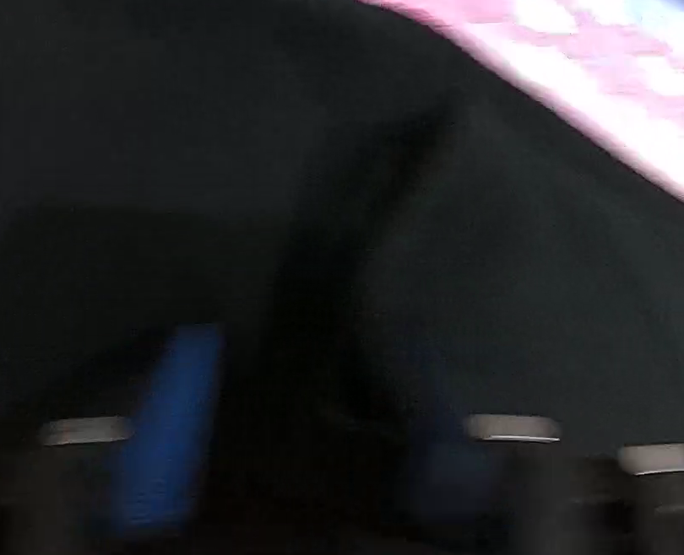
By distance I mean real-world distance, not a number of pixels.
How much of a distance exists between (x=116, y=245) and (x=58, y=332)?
2.7 cm

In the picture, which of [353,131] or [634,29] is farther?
[634,29]

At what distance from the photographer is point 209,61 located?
0.14 m

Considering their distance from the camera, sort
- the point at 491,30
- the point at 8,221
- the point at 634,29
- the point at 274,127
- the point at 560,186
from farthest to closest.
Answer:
the point at 634,29 > the point at 491,30 > the point at 560,186 > the point at 274,127 > the point at 8,221

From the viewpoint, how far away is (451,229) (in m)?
0.14

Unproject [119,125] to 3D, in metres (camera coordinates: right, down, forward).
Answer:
(-0.063, -0.042, 0.132)

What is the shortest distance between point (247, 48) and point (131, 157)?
0.05 meters

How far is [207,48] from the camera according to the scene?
0.479 feet

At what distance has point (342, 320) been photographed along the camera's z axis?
129 millimetres

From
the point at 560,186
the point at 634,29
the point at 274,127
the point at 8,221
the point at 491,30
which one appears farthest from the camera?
the point at 634,29

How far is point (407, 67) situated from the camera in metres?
0.16

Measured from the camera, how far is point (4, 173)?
117mm

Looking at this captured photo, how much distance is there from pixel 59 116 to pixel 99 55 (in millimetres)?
25

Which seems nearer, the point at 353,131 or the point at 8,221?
the point at 8,221

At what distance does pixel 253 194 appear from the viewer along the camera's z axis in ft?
0.46

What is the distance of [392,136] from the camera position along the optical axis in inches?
6.13

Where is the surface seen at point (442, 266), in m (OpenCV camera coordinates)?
(0.027, -0.003, 0.140)

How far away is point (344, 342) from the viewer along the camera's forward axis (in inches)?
4.96

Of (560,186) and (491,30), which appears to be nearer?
(560,186)

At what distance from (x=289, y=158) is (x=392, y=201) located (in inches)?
1.26

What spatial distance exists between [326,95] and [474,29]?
13.8 cm

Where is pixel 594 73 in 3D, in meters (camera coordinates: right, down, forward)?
(0.152, -0.113, 0.263)

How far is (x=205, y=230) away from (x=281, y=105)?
0.05 m
